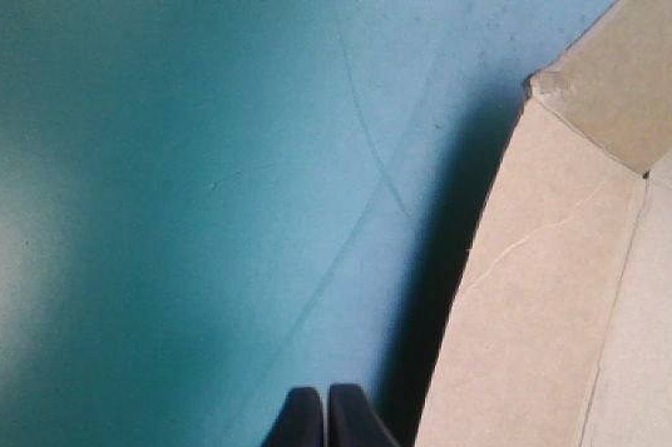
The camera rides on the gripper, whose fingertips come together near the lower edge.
The axial distance from the jaws to the box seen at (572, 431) is 5.9 inches.
Horizontally, the box is offset from the gripper to the right.
